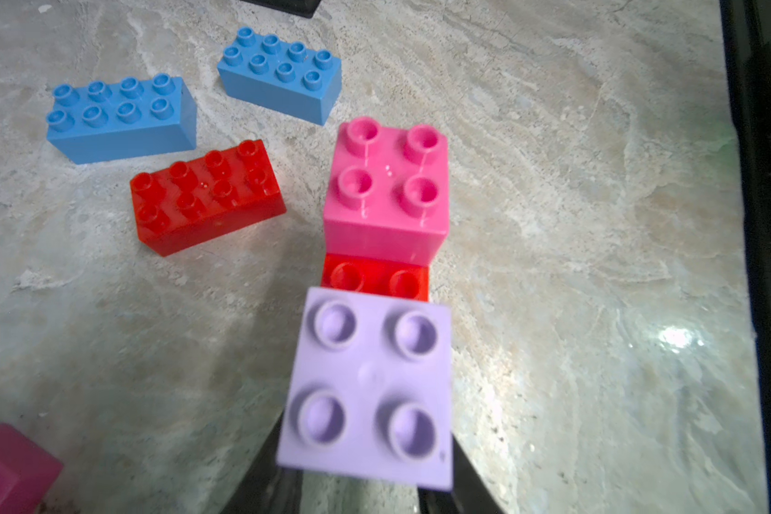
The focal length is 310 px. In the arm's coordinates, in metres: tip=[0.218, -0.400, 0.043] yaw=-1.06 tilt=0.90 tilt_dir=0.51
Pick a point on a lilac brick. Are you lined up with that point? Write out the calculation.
Lilac brick: at (371, 383)
Going straight down, the gripper lands at: (357, 418)
Error right in the picture ≈ 0.003 m
Error up in the picture ≈ 0.009 m
Picture right, in the arm's axes = (cos(yaw), sin(yaw)) = (cos(-1.06), sin(-1.06)) = (0.489, -0.872)
Picture up, in the arm's axes = (-sin(yaw), cos(yaw)) = (0.872, 0.489)
Move = error right × picture right + error up × picture up = 0.003 × (0.489, -0.872) + 0.009 × (0.872, 0.489) = (0.009, 0.002) m
Goal = tip + move = (0.218, -0.400) + (0.009, 0.002) = (0.227, -0.398) m
Distance to move = √(0.009² + 0.002²) = 0.009 m
Lined up (within 0.02 m)? 0.009 < 0.02, so yes
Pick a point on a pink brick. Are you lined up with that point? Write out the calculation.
Pink brick: at (386, 192)
Going straight down, the gripper lands at: (357, 418)
Error right in the picture ≈ 0.007 m
Error up in the picture ≈ 0.048 m
Picture right, in the arm's axes = (cos(yaw), sin(yaw)) = (cos(-1.06), sin(-1.06)) = (0.489, -0.872)
Picture up, in the arm's axes = (-sin(yaw), cos(yaw)) = (0.872, 0.489)
Move = error right × picture right + error up × picture up = 0.007 × (0.489, -0.872) + 0.048 × (0.872, 0.489) = (0.045, 0.017) m
Goal = tip + move = (0.218, -0.400) + (0.045, 0.017) = (0.263, -0.383) m
Distance to move = √(0.045² + 0.017²) = 0.048 m
Lined up (within 0.02 m)? 0.048 ≥ 0.02, so no
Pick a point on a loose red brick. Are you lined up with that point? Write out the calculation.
Loose red brick: at (205, 197)
Going straight down, the gripper lands at: (357, 418)
Error right in the picture ≈ -0.069 m
Error up in the picture ≈ 0.083 m
Picture right, in the arm's axes = (cos(yaw), sin(yaw)) = (cos(-1.06), sin(-1.06)) = (0.489, -0.872)
Picture up, in the arm's axes = (-sin(yaw), cos(yaw)) = (0.872, 0.489)
Move = error right × picture right + error up × picture up = -0.069 × (0.489, -0.872) + 0.083 × (0.872, 0.489) = (0.039, 0.101) m
Goal = tip + move = (0.218, -0.400) + (0.039, 0.101) = (0.257, -0.299) m
Distance to move = √(0.039² + 0.101²) = 0.108 m
Lined up (within 0.02 m)? 0.108 ≥ 0.02, so no
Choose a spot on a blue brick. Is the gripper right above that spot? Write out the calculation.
Blue brick: at (120, 117)
Going straight down, the gripper lands at: (357, 418)
Error right in the picture ≈ -0.116 m
Error up in the picture ≈ 0.122 m
Picture right, in the arm's axes = (cos(yaw), sin(yaw)) = (cos(-1.06), sin(-1.06)) = (0.489, -0.872)
Picture up, in the arm's axes = (-sin(yaw), cos(yaw)) = (0.872, 0.489)
Move = error right × picture right + error up × picture up = -0.116 × (0.489, -0.872) + 0.122 × (0.872, 0.489) = (0.050, 0.161) m
Goal = tip + move = (0.218, -0.400) + (0.050, 0.161) = (0.268, -0.239) m
Distance to move = √(0.050² + 0.161²) = 0.169 m
Lined up (within 0.02 m)? 0.169 ≥ 0.02, so no
